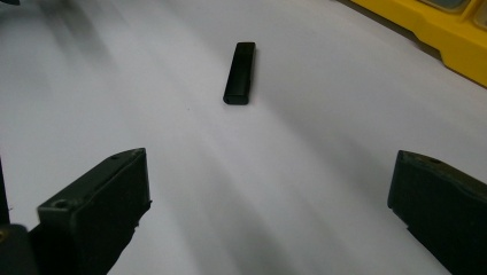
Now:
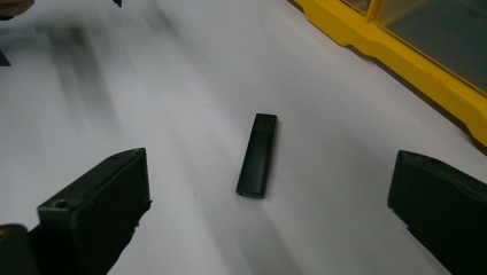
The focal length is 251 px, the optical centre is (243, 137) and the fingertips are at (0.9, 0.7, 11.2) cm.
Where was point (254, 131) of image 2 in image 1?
[235, 55]
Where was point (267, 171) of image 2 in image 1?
[249, 81]
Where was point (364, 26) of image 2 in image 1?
out of view
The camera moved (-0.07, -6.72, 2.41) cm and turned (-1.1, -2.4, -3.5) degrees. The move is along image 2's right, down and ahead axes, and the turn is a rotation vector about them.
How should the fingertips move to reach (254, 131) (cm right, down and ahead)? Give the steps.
In image 1: (235, 55)
Lens distortion: small
Corrected for the turn = (235, 55) rotated by (1.1, 2.4, 3.5) degrees = (251, 50)
Disparity in y = 50 - 131 = -81 px
Pixels from centre = 50 - 137 = -87 px
Depth = (focal length × move down - pixels from centre × move ahead) / disparity = (251 × (-6.72) - (-87) × 2.41) / (-81) = (-1686.72 - (-209.67)) / (-81) = -1477.05 / (-81) = 18.2 cm
Right of the camera = (x - centre x) × depth / focal length = (254 - 243) × 18.2 / 251 = 0.8 cm
Down from the camera = (y - centre y) × depth / focal length = (131 - 137) × 18.2 / 251 = -0.4 cm
From the fingertips = (right, down, depth) - fingertips = (0.8, -0.4, 18.2) - (0.9, 0.7, 11.2) = (-0.1, -1.1, 7.0) cm
If I closed now, would that point be between the fingertips? no
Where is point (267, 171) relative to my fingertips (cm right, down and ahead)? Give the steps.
In image 1: (249, 81)
Lens distortion: small
Corrected for the turn = (249, 81) rotated by (1.1, 2.4, 3.5) degrees = (263, 77)
Disparity in y = 77 - 171 = -94 px
Pixels from centre = 77 - 137 = -60 px
Depth = (focal length × move down - pixels from centre × move ahead) / disparity = (251 × (-6.72) - (-60) × 2.41) / (-94) = (-1686.72 - (-144.6)) / (-94) = -1542.12 / (-94) = 16.4 cm
Right of the camera = (x - centre x) × depth / focal length = (267 - 243) × 16.4 / 251 = 1.6 cm
Down from the camera = (y - centre y) × depth / focal length = (171 - 137) × 16.4 / 251 = 2.2 cm
From the fingertips = (right, down, depth) - fingertips = (1.6, 2.2, 16.4) - (0.9, 0.7, 11.2) = (0.7, 1.5, 5.2) cm
If I closed now, would that point be between the fingertips? no
